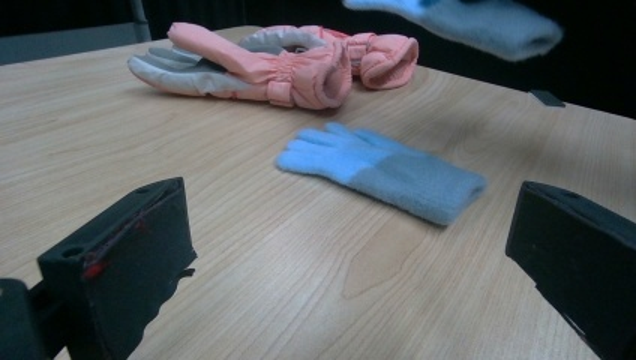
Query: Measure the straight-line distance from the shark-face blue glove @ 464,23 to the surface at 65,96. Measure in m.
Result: 0.353 m.
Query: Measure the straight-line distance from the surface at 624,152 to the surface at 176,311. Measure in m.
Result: 0.360 m.
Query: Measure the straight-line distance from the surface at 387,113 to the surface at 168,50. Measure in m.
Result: 0.224 m.
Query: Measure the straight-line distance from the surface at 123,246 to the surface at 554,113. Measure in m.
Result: 0.409 m.
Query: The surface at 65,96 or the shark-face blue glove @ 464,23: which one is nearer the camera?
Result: The shark-face blue glove @ 464,23.
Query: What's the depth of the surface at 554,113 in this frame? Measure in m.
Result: 0.342 m.
